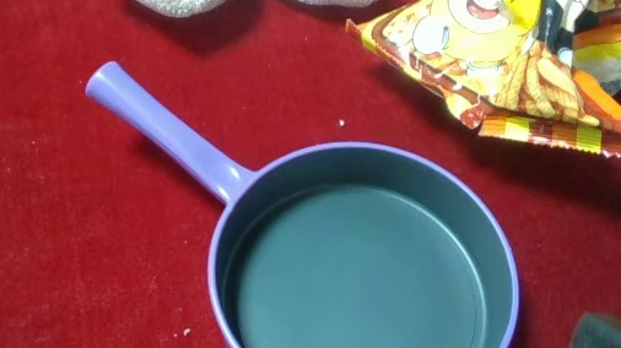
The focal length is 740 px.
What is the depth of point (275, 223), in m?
0.407
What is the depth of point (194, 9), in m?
0.450
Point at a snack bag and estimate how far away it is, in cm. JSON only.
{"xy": [516, 43], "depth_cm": 39.1}
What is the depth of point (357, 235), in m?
0.401
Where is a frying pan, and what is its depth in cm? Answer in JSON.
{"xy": [363, 273], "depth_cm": 39.0}
